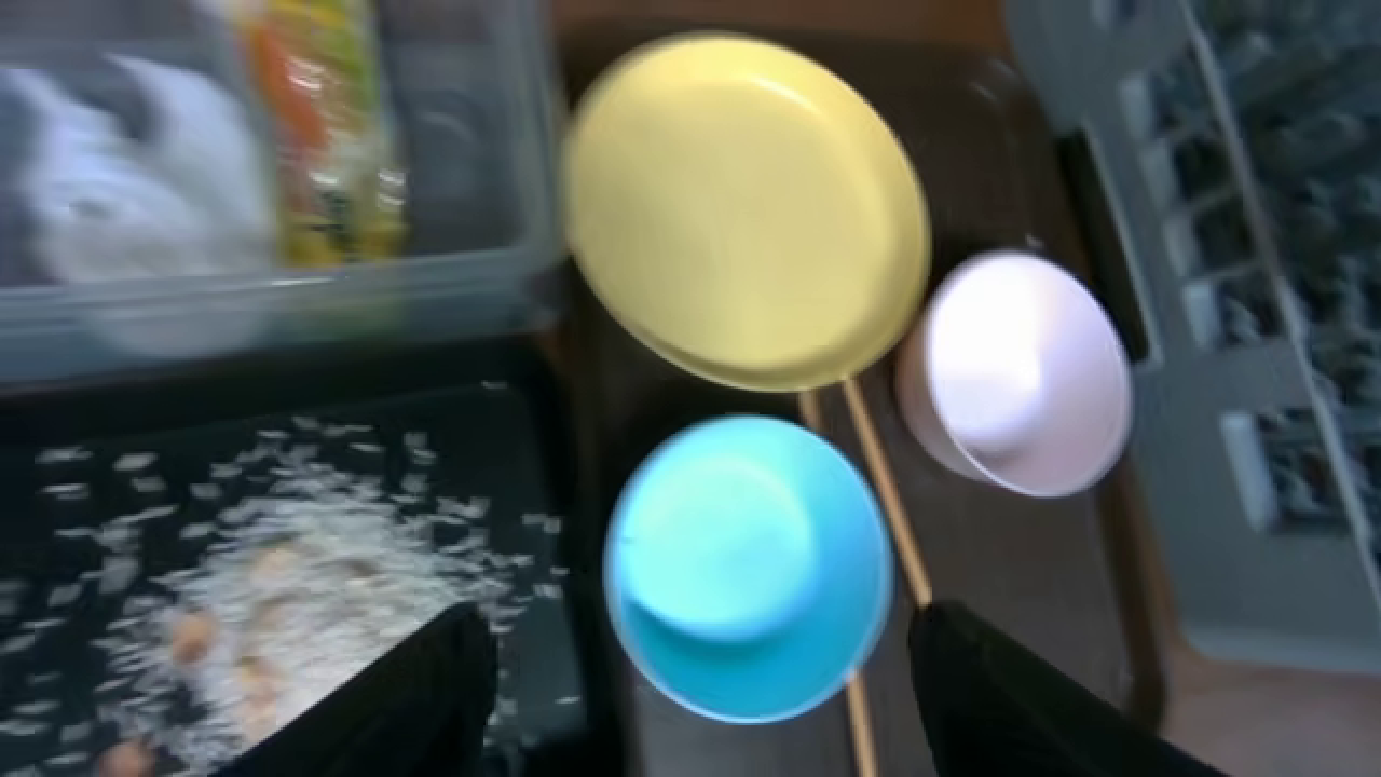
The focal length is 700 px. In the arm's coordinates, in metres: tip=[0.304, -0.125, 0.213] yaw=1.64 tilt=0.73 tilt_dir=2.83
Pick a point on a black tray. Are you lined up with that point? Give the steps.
Black tray: pixel (89, 441)
Where the gripper would land if lowered straight down: (530, 572)
Gap right in the picture ≈ -0.165 m
Gap up in the picture ≈ 0.049 m
Picture right, in the arm's axes = (cos(yaw), sin(yaw)) = (cos(1.64), sin(1.64)) = (-0.069, 0.998)
Picture up, in the arm's axes = (-sin(yaw), cos(yaw)) = (-0.998, -0.069)
Move = gap right × picture right + gap up × picture up = -0.165 × (-0.069, 0.998) + 0.049 × (-0.998, -0.069) = (-0.038, -0.168) m
Goal = tip + move = (0.304, -0.125) + (-0.038, -0.168) = (0.266, -0.293) m
Length of the move = √((-0.038)² + (-0.168)²) = 0.172 m
Lined up (within 0.02 m)? 0.172 ≥ 0.02, so no
